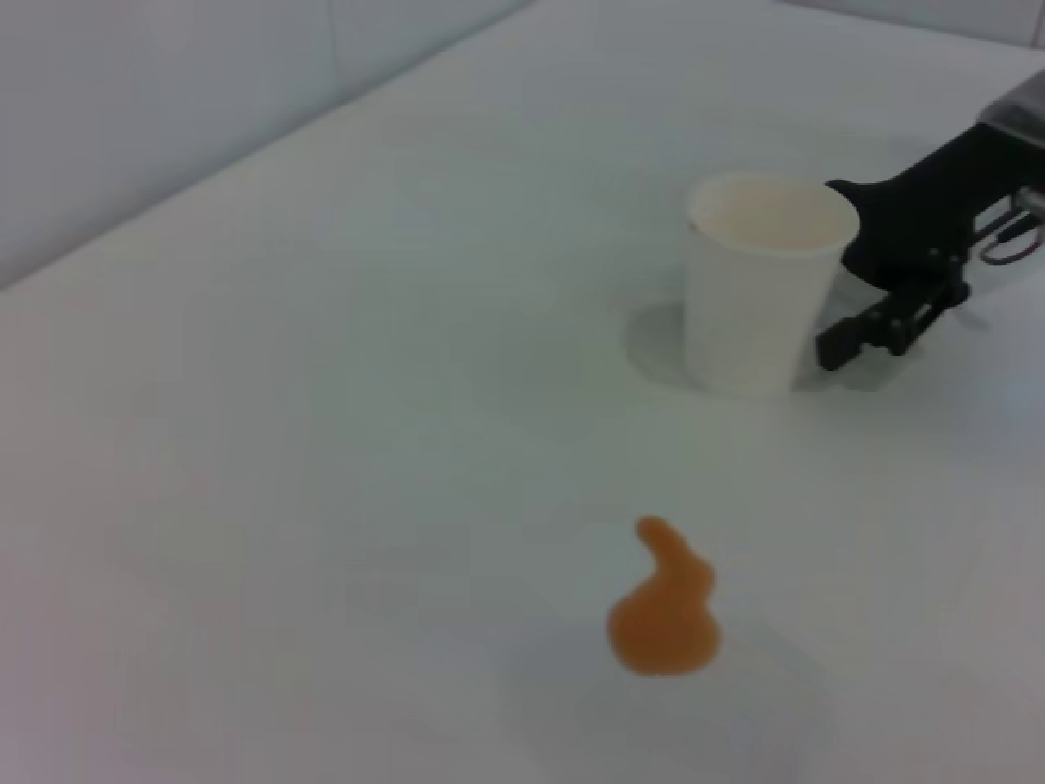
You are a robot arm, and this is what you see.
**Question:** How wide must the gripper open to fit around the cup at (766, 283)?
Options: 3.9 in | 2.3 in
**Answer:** 2.3 in

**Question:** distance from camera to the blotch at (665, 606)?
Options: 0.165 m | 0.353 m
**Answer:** 0.353 m

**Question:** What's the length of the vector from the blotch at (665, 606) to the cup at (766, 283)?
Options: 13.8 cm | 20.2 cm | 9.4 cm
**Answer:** 13.8 cm

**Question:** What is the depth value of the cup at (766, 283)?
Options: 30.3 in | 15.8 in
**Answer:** 15.8 in

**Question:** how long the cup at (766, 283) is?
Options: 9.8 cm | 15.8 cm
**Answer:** 9.8 cm

